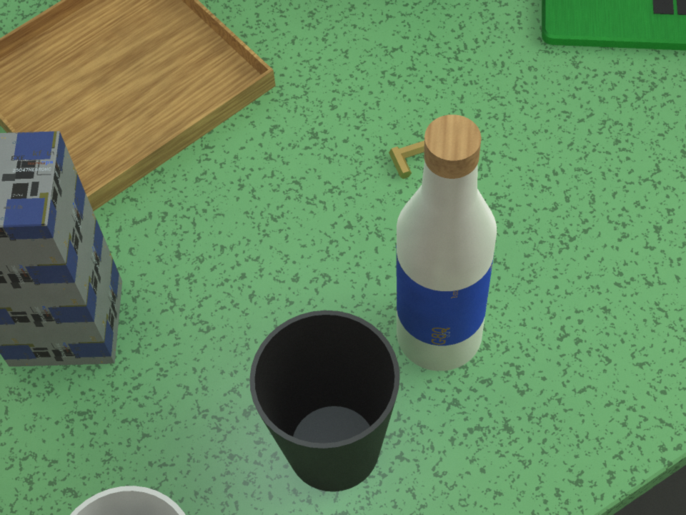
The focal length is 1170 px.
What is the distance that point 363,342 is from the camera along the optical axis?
2.354ft

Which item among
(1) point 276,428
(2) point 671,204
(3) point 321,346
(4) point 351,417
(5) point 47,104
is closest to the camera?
(1) point 276,428

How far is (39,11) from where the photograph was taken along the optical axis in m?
0.988

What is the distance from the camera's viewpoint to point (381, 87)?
933 mm

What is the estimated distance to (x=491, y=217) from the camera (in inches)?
27.40

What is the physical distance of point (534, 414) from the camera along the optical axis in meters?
0.789

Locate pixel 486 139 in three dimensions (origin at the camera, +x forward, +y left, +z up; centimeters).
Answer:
(90.4, -11.0, 9.0)

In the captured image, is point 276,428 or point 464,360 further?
point 464,360

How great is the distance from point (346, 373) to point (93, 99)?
0.335 metres

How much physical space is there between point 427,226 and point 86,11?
447 millimetres

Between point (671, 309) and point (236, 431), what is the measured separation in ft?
1.033

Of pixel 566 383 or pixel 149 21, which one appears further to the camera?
pixel 149 21

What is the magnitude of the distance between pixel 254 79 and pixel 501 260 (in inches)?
9.93

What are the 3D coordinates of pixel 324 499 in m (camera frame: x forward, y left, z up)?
(0.765, 0.012, -0.158)

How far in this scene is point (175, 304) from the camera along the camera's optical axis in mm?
842

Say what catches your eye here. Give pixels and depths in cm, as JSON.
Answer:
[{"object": "cup", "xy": [326, 395], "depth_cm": 78.2}]

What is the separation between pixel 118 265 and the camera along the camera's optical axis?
861mm

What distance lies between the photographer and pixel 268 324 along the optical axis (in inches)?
32.73
